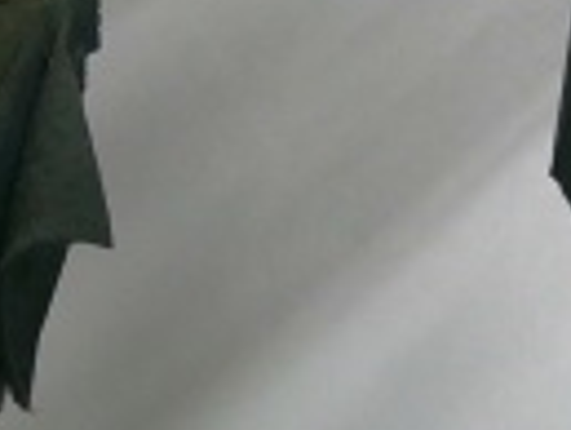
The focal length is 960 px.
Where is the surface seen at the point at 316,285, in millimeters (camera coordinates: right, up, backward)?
(6, -13, -180)

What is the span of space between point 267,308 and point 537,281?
5.1 centimetres

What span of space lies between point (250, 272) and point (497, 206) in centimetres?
5.0

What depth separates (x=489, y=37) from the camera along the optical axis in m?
0.199

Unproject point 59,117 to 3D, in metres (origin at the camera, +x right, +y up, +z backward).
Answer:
(-0.023, 0.010, -0.095)

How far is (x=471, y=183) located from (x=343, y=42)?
3.9 cm

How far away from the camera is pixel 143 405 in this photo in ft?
0.561

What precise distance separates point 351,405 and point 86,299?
0.168ft

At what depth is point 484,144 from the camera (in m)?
0.191

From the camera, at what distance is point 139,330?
17.5 centimetres

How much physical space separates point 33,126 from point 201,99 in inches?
3.94

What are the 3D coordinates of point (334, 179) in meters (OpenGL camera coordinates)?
(0.009, 0.007, -0.187)

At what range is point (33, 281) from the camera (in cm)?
8.9

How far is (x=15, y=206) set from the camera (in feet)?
0.285

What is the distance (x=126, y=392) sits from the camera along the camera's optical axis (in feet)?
0.563

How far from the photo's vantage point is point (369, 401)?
174 millimetres

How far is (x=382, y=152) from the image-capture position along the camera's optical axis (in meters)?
0.189

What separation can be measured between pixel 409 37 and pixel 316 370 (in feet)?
0.234
